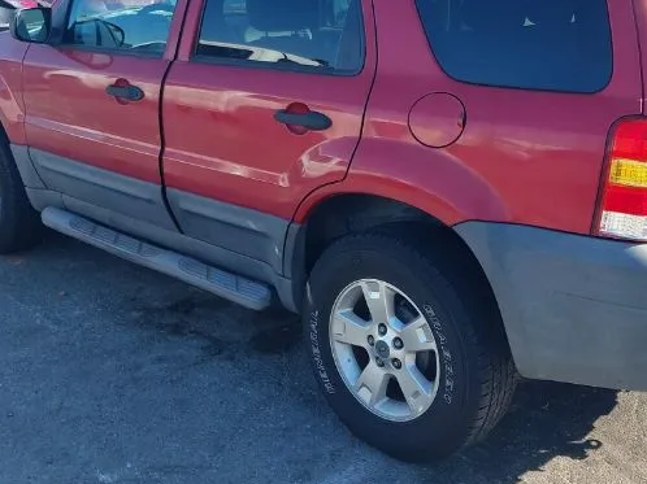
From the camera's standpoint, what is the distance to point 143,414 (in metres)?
3.48

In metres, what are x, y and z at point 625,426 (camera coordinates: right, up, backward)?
(1.17, -0.71, -3.35)

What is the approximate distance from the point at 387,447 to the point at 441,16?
153cm

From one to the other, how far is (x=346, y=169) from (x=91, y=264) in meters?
2.50

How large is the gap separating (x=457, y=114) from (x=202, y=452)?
5.07 ft

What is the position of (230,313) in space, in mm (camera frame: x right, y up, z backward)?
(-462, -354, -4376)

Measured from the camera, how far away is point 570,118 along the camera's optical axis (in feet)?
8.09

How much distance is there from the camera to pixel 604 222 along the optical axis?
2466 mm

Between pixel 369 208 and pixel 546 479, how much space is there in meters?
1.14

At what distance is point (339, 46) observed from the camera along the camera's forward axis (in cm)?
308

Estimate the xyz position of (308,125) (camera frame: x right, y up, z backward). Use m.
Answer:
(-0.05, 0.42, -3.10)

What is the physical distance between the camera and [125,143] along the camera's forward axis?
3995mm

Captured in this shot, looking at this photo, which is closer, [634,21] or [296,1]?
[634,21]

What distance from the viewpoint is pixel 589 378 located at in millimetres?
2676

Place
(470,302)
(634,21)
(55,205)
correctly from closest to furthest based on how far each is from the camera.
(634,21)
(470,302)
(55,205)

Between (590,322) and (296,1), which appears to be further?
(296,1)

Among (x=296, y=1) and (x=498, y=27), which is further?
(x=296, y=1)

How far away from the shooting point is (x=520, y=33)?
8.58ft

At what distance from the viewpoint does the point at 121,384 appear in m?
3.70

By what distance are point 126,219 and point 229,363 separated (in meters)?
0.92

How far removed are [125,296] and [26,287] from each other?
554 millimetres

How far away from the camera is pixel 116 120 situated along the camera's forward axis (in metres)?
4.00

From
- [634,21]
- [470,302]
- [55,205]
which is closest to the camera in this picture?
[634,21]
